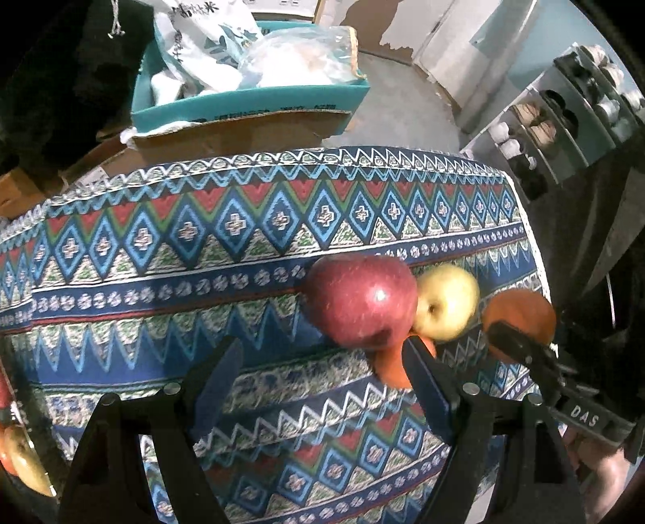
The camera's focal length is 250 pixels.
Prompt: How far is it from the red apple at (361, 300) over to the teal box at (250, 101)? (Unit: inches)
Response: 11.5

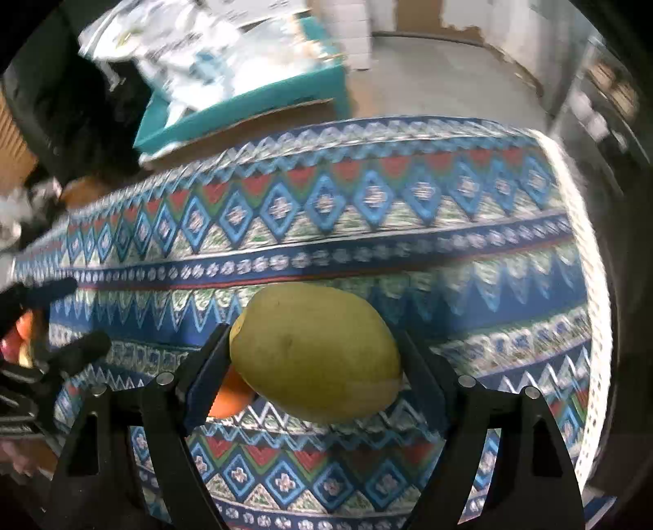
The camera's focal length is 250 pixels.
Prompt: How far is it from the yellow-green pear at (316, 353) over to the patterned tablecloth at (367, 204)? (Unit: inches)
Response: 4.9

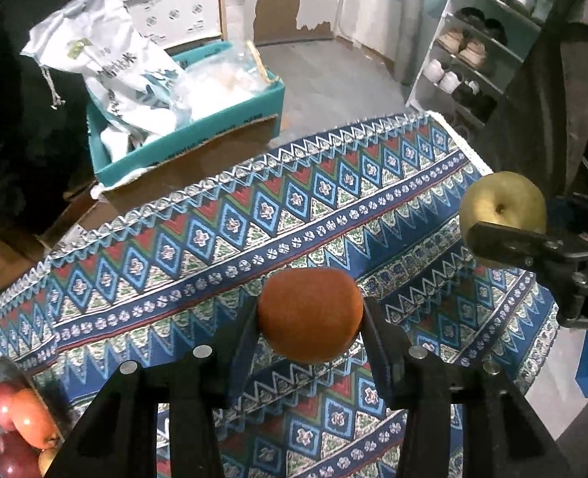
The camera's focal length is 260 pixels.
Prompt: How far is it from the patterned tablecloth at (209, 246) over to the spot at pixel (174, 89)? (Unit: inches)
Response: 12.1

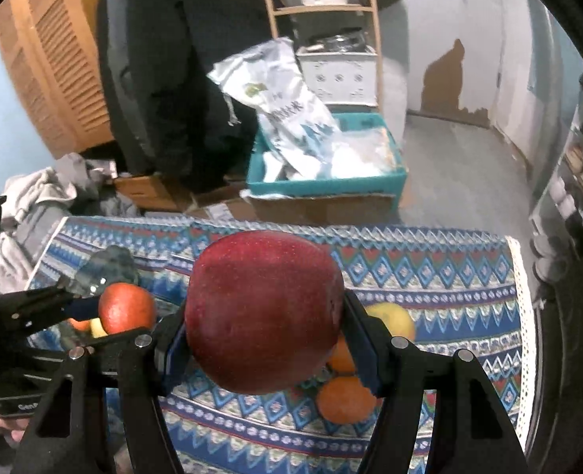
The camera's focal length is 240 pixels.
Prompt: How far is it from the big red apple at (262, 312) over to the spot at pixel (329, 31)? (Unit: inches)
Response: 36.6

